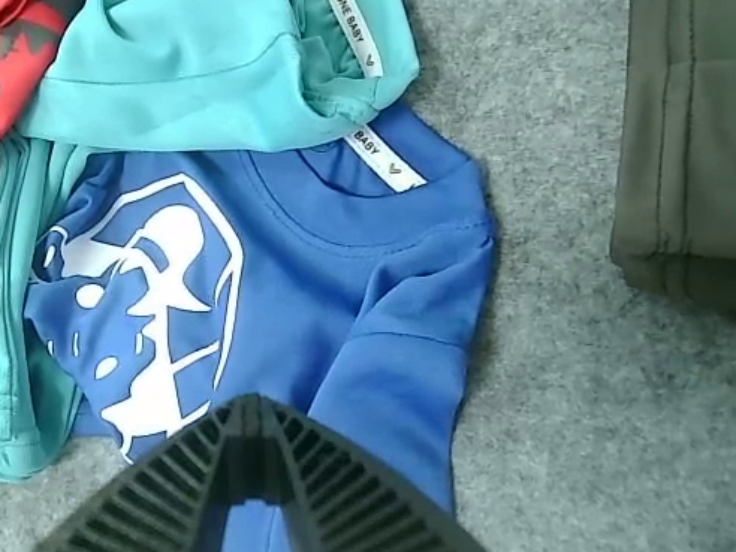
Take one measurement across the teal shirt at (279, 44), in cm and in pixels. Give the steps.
Actual size ≈ 14.0 cm
Edge pixels: (62, 44), (413, 44)
Size in pixels = 413 − 62 = 351 px
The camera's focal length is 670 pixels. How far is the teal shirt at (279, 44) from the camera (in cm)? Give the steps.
Distance = focal length × actual size / size in pixels = 670 × 14.0 / 351 = 26.7 cm
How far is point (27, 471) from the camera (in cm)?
28.3
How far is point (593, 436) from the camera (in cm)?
22.4
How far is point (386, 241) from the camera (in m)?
0.258
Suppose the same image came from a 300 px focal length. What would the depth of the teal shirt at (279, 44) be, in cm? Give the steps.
Distance = focal length × actual size / size in pixels = 300 × 14.0 / 351 = 12.0 cm
